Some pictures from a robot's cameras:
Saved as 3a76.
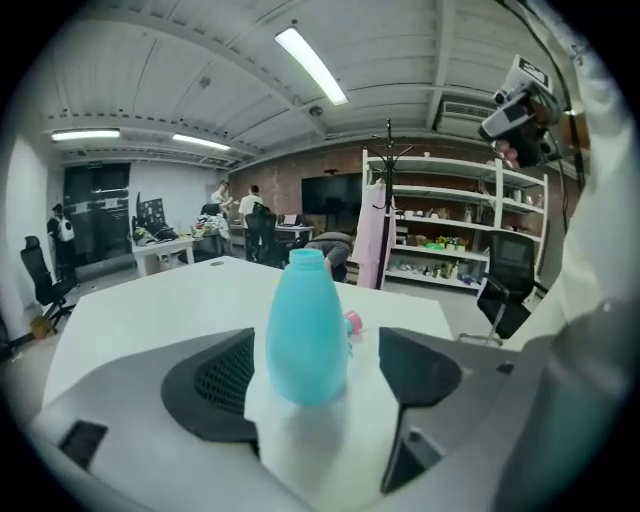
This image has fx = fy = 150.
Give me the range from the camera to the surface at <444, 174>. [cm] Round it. roughly 198 centimeters
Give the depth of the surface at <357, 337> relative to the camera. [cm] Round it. roughly 22 centimeters
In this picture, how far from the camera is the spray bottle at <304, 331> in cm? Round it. roughly 11 centimeters
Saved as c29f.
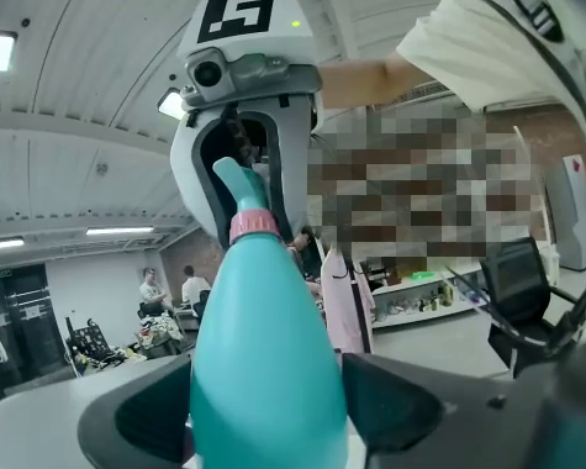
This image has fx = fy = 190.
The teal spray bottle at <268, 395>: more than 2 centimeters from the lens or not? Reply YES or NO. YES
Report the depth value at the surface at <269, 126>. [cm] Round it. roughly 12 centimeters
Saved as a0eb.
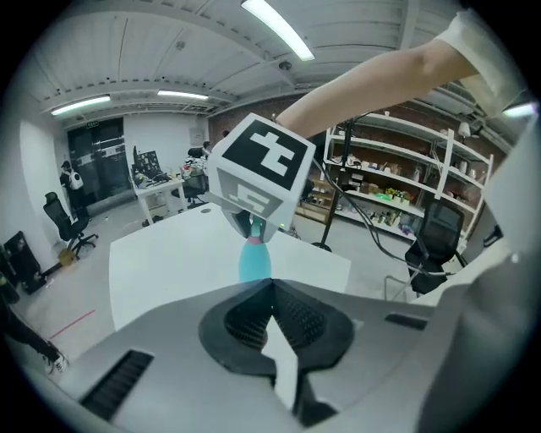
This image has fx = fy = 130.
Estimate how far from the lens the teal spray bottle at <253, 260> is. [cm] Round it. roughly 24 centimeters
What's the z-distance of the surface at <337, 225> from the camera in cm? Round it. roughly 221 centimeters
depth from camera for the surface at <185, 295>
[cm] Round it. roughly 27 centimeters
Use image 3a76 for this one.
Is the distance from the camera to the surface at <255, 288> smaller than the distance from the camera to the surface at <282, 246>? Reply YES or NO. YES
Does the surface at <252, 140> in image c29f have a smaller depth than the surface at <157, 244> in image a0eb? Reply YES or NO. YES
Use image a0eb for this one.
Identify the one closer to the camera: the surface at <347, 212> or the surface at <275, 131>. the surface at <275, 131>
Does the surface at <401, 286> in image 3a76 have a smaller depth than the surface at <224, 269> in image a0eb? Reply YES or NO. NO
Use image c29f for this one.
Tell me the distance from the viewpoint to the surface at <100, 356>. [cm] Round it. roughly 85 centimeters
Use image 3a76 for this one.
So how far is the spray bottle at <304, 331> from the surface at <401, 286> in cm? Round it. roughly 254 centimeters
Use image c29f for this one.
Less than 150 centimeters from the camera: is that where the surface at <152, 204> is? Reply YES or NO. NO
